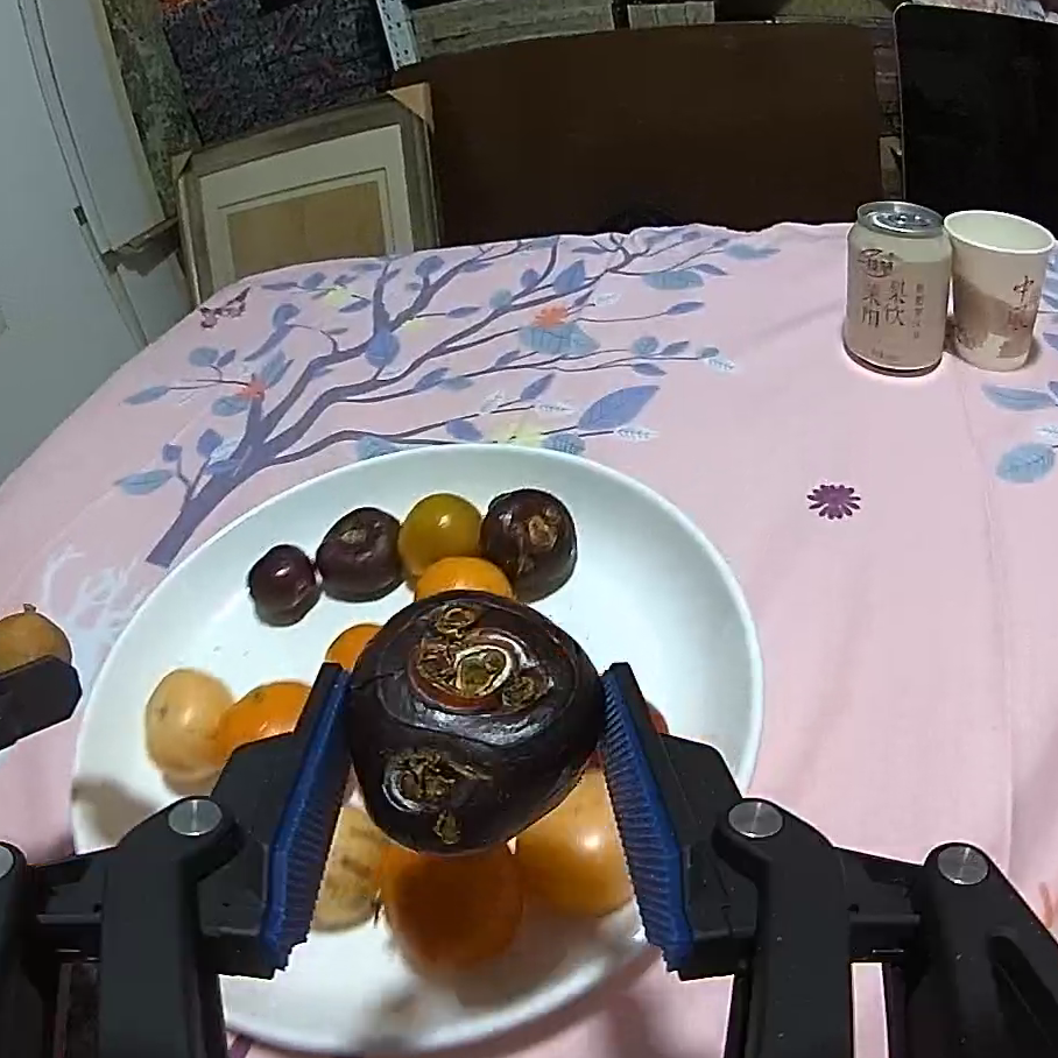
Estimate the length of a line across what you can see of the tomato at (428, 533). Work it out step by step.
Real size ≈ 3.7 cm
Edges: (397, 546), (480, 514)
Size in the image = √((480 − 397)² + (546 − 514)²) = 89 px
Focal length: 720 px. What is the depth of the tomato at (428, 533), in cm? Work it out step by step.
Distance from the camera = focal length × real size / size in the image = 720 × 3.7 / 89 = 29.9 cm
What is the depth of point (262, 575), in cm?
30.3
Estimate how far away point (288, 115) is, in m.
1.421
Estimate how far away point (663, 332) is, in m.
0.448
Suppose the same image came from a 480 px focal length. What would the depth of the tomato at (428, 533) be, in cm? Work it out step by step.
Distance from the camera = focal length × real size / size in the image = 480 × 3.7 / 89 = 20.0 cm
